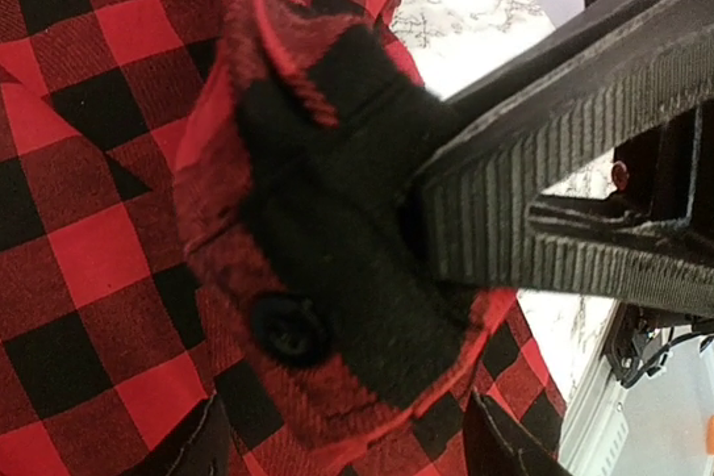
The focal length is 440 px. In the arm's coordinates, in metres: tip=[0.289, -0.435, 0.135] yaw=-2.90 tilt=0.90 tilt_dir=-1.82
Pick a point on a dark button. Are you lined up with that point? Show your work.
Dark button: pixel (288, 329)
Spot straight below the gripper: (218, 377)
Error right in the picture ≈ -0.028 m (measured parallel to the ground, though from here the point appears right of the landing spot)
Error up in the picture ≈ 0.021 m
Picture right, in the arm's axes = (cos(yaw), sin(yaw)) = (cos(-2.90), sin(-2.90)) = (-0.971, -0.239)
Picture up, in the arm's axes = (-sin(yaw), cos(yaw)) = (0.239, -0.971)
Move = error right × picture right + error up × picture up = -0.028 × (-0.971, -0.239) + 0.021 × (0.239, -0.971) = (0.032, -0.014) m
Target = tip + move = (0.289, -0.435) + (0.032, -0.014) = (0.321, -0.449) m
Distance to move = √(0.032² + (-0.014)²) = 0.035 m
Lined up (within 0.02 m)? 0.035 ≥ 0.02, so no
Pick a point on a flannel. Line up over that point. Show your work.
Flannel: pixel (72, 17)
Spot straight below the gripper: (218, 377)
Error right in the picture ≈ -0.100 m
Error up in the picture ≈ 0.175 m
Picture right, in the arm's axes = (cos(yaw), sin(yaw)) = (cos(-2.90), sin(-2.90)) = (-0.971, -0.239)
Picture up, in the arm's axes = (-sin(yaw), cos(yaw)) = (0.239, -0.971)
Move = error right × picture right + error up × picture up = -0.100 × (-0.971, -0.239) + 0.175 × (0.239, -0.971) = (0.139, -0.146) m
Target = tip + move = (0.289, -0.435) + (0.139, -0.146) = (0.428, -0.581) m
Distance to move = √(0.139² + (-0.146)²) = 0.202 m
Lined up to begin with (within 0.02 m)? 0.202 ≥ 0.02, so no
